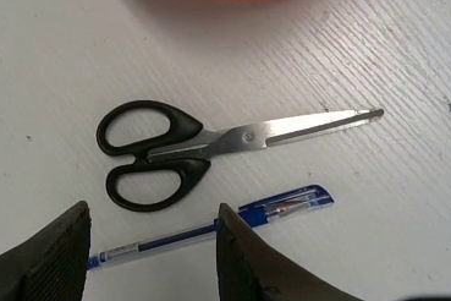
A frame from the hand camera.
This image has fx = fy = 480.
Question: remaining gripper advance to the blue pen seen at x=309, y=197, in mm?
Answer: 69mm.

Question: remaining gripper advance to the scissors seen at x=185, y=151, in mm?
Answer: 95mm.

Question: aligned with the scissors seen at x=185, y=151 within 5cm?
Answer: No.

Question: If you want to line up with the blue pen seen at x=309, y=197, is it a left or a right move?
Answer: Right.

